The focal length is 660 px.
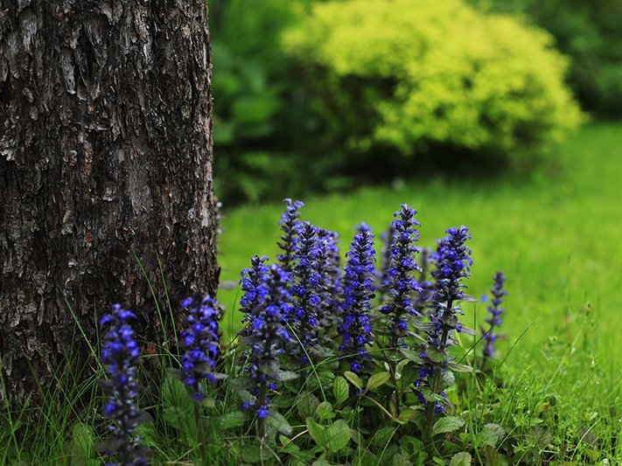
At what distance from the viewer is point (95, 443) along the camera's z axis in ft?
6.63

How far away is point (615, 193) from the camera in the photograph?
746 cm

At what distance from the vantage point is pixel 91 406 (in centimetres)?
212

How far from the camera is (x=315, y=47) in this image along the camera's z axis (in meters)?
8.48

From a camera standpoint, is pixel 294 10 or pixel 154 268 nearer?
pixel 154 268

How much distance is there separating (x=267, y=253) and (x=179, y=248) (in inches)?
131

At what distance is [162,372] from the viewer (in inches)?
84.5

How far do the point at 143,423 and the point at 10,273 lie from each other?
25.6 inches

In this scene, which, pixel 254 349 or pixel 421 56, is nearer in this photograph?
pixel 254 349

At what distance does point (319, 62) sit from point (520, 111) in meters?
2.55

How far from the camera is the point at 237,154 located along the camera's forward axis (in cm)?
842

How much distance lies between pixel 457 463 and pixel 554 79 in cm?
705

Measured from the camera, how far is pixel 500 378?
282 cm

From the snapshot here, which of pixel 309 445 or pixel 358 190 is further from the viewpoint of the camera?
pixel 358 190

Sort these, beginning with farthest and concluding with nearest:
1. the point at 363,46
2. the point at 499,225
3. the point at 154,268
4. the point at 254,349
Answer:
the point at 363,46, the point at 499,225, the point at 154,268, the point at 254,349

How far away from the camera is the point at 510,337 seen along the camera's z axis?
11.9ft

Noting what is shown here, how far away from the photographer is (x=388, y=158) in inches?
328

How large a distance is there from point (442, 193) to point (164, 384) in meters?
5.69

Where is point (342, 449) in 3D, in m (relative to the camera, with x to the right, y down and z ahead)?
(0.10, 0.67, 2.04)

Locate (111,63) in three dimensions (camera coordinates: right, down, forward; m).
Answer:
(-0.62, -0.52, 2.03)

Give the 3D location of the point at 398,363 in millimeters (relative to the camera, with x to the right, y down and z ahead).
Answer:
(311, 464, 2338)

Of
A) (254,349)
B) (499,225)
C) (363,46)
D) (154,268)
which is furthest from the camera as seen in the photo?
(363,46)

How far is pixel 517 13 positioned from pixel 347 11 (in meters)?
4.64
